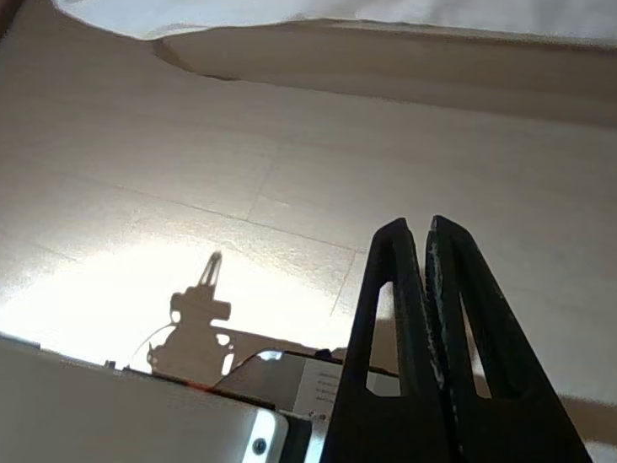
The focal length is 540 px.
How far into the scene is point (301, 75), counting from the camera? Use cm. Round it. Write numbers in words.
=> one hundred fifteen centimetres
camera to point (329, 167) distance pls
Use cm. Round it. Write numbers in words.
=> one hundred eight centimetres
I want to know how far point (581, 261) is from point (56, 158). Use cm. Round it. Write numbers in words.
=> one hundred twenty-eight centimetres
How far away does point (56, 158) sit from the point where this was shot? Use cm. Round it. Write numbers in words.
=> one hundred forty-nine centimetres
